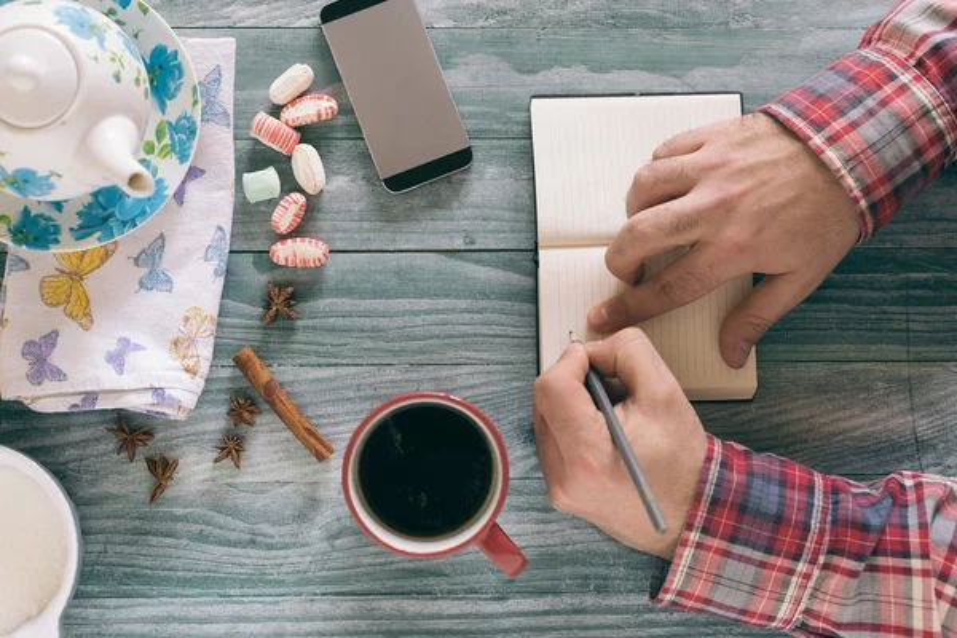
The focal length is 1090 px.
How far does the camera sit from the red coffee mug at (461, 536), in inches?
Somewhere near 23.1 in.
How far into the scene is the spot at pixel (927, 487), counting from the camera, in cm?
Depth: 62.4 cm.
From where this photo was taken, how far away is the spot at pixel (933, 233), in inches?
I'd say 27.7 in.
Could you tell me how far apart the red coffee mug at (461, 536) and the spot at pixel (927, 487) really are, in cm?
They're about 26.9 cm apart.
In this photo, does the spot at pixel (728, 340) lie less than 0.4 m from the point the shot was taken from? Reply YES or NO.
NO
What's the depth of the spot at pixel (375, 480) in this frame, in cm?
Around 60.1 cm.
